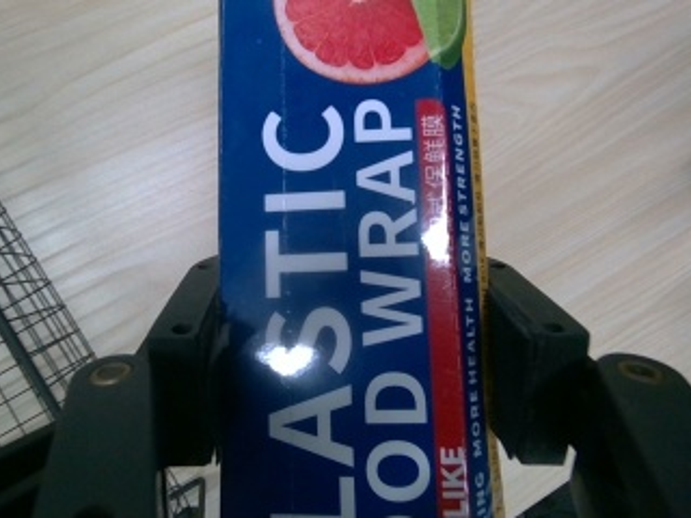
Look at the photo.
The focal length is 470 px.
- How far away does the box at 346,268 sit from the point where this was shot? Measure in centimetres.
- 7.9 centimetres.
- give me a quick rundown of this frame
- A wrist-style view shows two dark gripper jaws on either side of a blue carton of plastic food wrap with white lettering and a citrus picture. Behind it is a pale wood-grain surface, with some black wire mesh at the left edge. Bright glare spots show on the shiny packaging.
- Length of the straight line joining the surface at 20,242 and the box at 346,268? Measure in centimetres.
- 23.9 centimetres.
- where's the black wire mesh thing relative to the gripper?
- off to its left, partly behind the left jaw
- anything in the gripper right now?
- Yes, it looks like it's holding a blue box of plastic food wrap between its jaws.
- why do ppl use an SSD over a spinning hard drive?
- SSDs have no moving parts, so they read and write data faster and handle bumps better.
